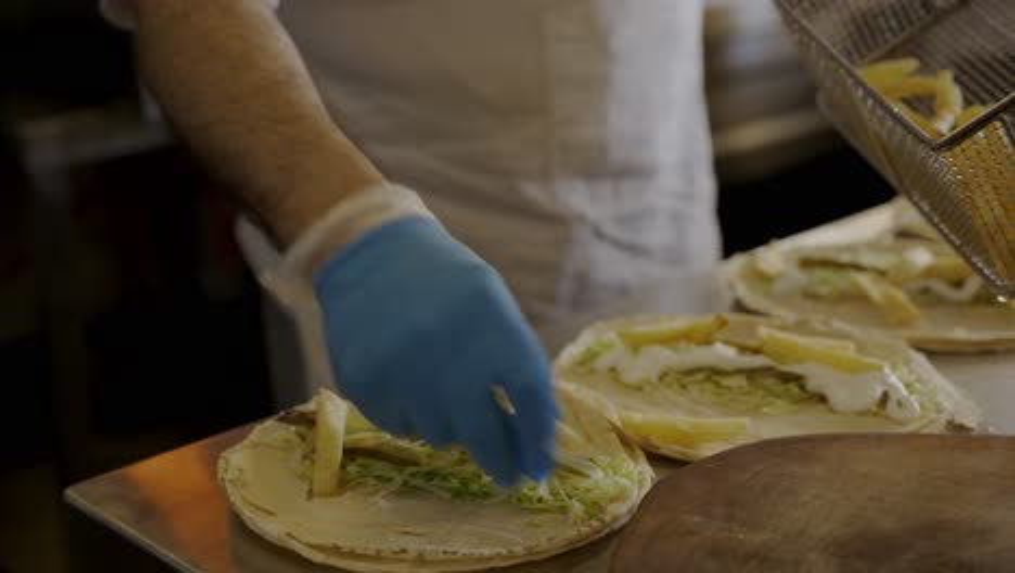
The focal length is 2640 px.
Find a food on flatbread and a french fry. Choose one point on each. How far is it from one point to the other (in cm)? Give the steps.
Food on flatbread: pixel (755, 383), depth ~ 180.8 cm
French fry: pixel (684, 428), depth ~ 168.2 cm
Difference across the image ~ 6.2 cm
Depth difference = 180.8 - 168.2 = 12.6 cm
Straight-line distance = sqrt(difference across the image**2 + depth difference**2) = sqrt(6.2**2 + 12.6**2) = 14.0 cm
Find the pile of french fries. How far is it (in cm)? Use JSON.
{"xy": [920, 87], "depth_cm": 182.3}
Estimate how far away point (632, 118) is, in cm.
215.3
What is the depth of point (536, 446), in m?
1.427
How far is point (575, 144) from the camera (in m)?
2.128
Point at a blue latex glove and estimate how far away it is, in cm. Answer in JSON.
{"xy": [437, 348], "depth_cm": 143.3}
